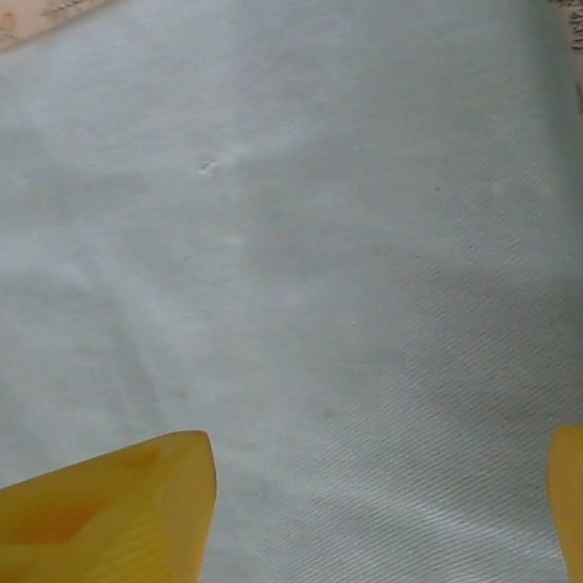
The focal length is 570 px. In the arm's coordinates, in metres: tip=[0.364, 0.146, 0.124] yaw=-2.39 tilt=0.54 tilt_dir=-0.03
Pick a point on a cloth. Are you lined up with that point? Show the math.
Cloth: pixel (276, 206)
Going straight down, the gripper lands at: (475, 351)
Gap right in the image ≈ -0.064 m
Gap up in the image ≈ 0.040 m
Image right, in the arm's axes = (cos(yaw), sin(yaw)) = (cos(-2.39), sin(-2.39)) = (-0.731, -0.683)
Image up, in the arm's axes = (-sin(yaw), cos(yaw)) = (0.683, -0.731)
Move = gap right × image right + gap up × image up = -0.064 × (-0.731, -0.683) + 0.040 × (0.683, -0.731) = (0.074, 0.014) m
New position = tip + move = (0.364, 0.146) + (0.074, 0.014) = (0.438, 0.160) m
Length of the move = √(0.074² + 0.014²) = 0.075 m
Lined up (within 0.02 m)? 0.075 ≥ 0.02, so no
